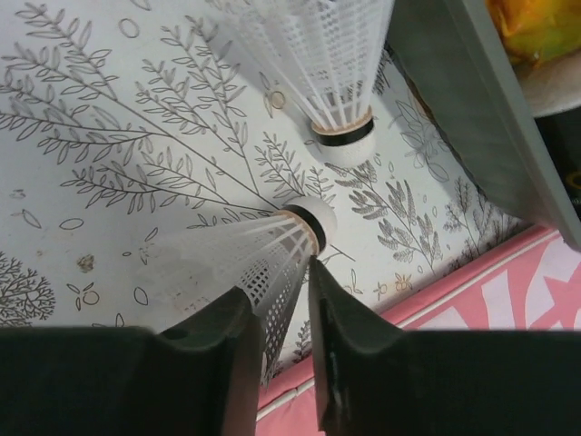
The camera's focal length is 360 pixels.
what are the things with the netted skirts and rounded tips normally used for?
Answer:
they're hit back and forth with rackets in badminton.
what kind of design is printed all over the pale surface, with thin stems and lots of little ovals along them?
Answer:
leaves
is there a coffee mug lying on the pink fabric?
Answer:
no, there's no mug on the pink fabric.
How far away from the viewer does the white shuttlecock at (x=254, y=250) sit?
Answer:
13.3 centimeters
